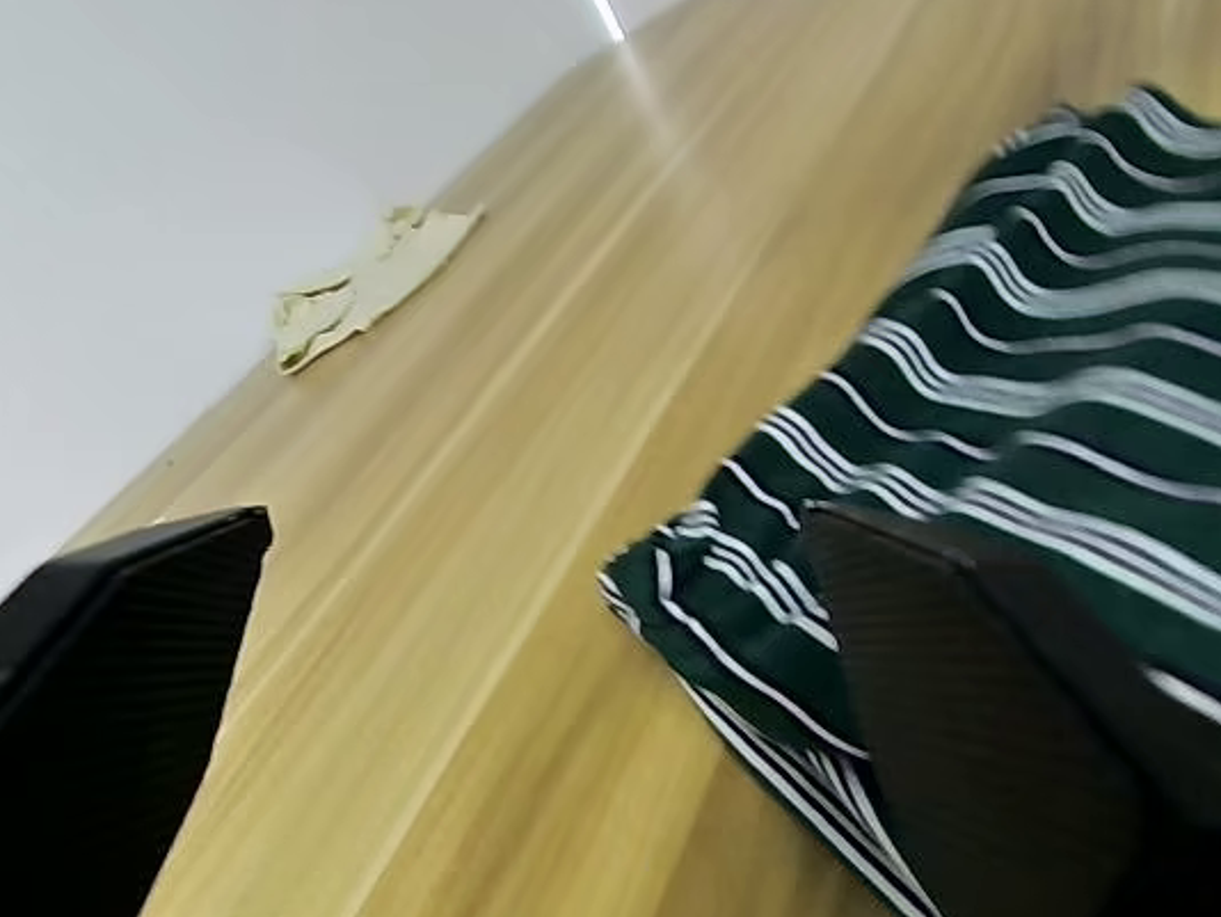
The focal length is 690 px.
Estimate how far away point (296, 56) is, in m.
0.688
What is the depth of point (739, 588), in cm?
17.6
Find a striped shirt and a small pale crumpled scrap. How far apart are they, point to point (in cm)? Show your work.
Striped shirt: pixel (1007, 373), depth ≈ 18.0 cm
Small pale crumpled scrap: pixel (371, 284), depth ≈ 65.5 cm
Offset across the image ≈ 29.4 cm
Depth offset = 65.5 - 18.0 = 47.5 cm
Total distance = √(offset across the image² + depth offset²) = √(29.4² + 47.5²) = 55.9 cm
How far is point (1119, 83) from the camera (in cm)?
25.3
